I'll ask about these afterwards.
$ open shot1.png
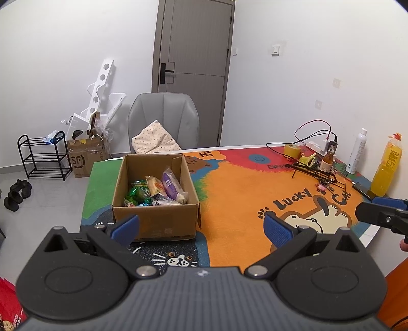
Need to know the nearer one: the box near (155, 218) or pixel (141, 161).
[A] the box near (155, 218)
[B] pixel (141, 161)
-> A
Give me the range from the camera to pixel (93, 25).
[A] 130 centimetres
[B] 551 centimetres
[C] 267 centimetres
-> A
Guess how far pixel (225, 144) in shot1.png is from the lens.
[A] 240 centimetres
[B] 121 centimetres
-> A
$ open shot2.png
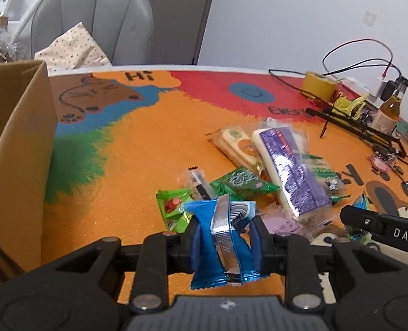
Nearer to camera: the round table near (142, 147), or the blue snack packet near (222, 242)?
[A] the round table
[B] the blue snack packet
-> B
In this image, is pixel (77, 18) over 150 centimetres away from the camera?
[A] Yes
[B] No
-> B
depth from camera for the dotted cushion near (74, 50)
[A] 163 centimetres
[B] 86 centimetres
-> B
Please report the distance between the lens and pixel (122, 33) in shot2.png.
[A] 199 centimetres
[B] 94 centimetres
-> B
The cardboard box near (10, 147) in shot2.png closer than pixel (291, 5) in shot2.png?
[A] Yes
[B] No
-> A
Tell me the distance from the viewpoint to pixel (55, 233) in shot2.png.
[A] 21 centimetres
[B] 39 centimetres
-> A
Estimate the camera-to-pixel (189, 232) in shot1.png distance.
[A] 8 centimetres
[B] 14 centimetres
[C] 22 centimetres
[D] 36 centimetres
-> D
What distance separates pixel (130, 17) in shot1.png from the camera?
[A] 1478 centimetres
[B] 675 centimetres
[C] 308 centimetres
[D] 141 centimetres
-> D
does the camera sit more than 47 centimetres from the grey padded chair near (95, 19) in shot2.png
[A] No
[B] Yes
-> B
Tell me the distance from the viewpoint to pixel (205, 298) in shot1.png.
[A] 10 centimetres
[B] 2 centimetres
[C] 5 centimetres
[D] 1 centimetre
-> C
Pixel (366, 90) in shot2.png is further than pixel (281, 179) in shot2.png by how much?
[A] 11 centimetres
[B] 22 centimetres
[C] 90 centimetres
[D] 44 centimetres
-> D
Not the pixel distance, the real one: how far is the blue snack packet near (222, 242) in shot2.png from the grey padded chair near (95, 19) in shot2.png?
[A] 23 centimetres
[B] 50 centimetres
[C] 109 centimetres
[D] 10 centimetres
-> C
